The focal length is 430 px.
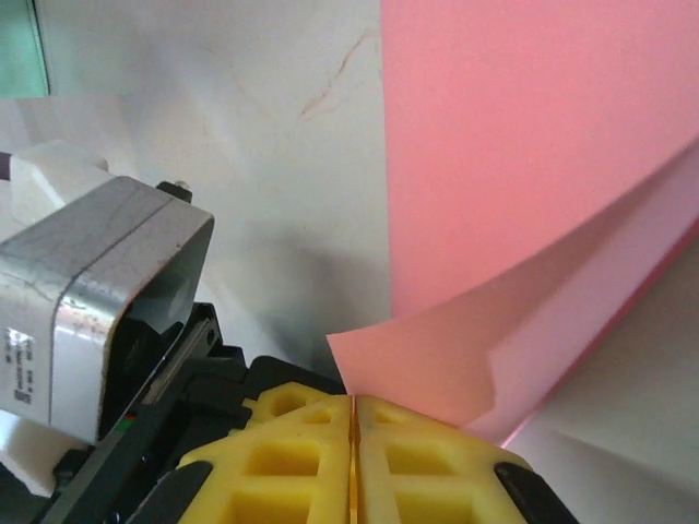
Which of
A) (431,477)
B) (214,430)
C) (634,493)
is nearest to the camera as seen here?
(431,477)

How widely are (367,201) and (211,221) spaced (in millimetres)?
43

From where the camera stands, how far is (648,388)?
0.251 ft

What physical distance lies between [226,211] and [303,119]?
3.05 inches

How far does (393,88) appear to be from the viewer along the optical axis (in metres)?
0.101

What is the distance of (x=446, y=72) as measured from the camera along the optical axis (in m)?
0.088

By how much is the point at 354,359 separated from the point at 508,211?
0.044m

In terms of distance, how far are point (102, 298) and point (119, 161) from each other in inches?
11.37

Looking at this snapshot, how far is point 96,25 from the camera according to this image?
262 mm

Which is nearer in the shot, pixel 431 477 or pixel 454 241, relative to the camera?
pixel 431 477

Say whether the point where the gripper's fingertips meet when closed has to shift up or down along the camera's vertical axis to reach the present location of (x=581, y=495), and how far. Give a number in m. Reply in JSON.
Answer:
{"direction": "down", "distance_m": 0.018}

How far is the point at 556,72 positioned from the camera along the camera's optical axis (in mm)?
71

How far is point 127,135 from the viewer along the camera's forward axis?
0.280m

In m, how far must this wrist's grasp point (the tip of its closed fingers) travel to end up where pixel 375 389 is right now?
0.009

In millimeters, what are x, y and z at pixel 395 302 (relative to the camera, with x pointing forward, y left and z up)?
(121, -14, -11)

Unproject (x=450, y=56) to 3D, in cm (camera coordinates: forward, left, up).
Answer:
(8.7, -2.1, 4.2)

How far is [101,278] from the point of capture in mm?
69

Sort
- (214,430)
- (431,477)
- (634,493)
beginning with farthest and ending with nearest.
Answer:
(214,430), (634,493), (431,477)

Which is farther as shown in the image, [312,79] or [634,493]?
[312,79]

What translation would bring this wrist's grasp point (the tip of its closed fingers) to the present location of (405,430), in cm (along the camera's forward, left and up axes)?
(-2.0, -0.9, 0.5)

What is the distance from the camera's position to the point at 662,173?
0.202ft

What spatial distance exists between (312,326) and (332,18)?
0.104m

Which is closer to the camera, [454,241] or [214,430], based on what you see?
[454,241]

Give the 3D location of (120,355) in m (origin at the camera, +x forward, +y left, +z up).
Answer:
(0.078, 0.041, -0.017)

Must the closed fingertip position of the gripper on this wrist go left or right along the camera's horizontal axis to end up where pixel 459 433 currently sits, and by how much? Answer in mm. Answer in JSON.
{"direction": "right", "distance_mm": 18}

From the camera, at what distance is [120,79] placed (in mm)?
255
